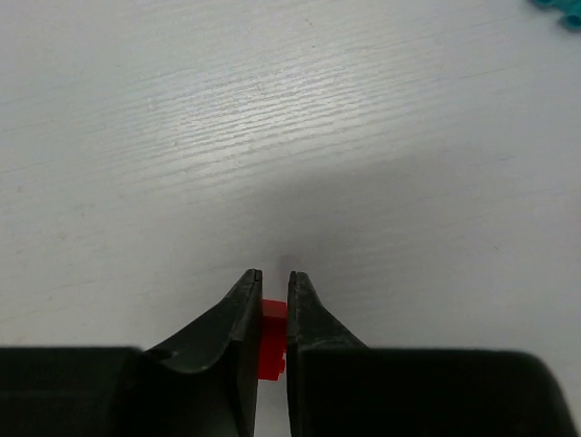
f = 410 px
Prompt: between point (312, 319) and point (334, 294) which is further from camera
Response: point (334, 294)

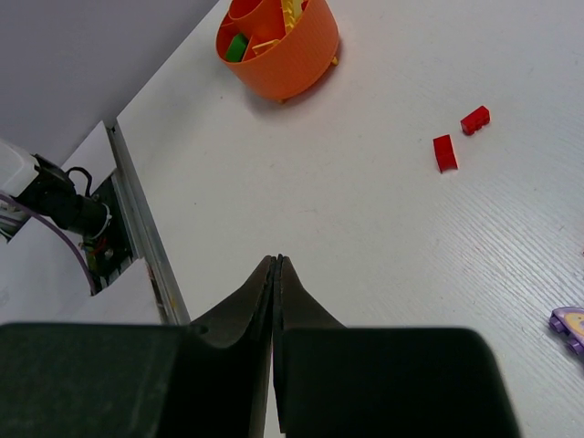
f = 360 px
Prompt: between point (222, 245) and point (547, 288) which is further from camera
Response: point (222, 245)

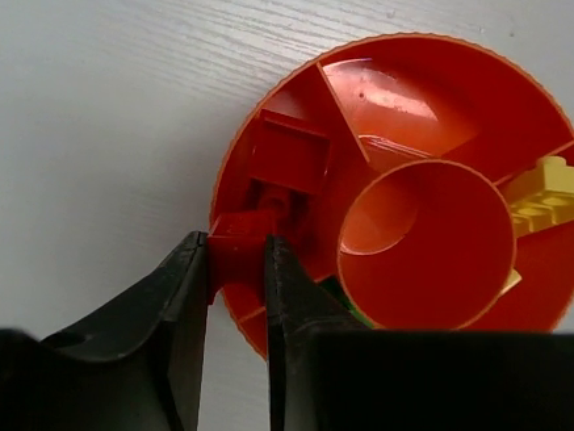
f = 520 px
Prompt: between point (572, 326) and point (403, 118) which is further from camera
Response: point (572, 326)

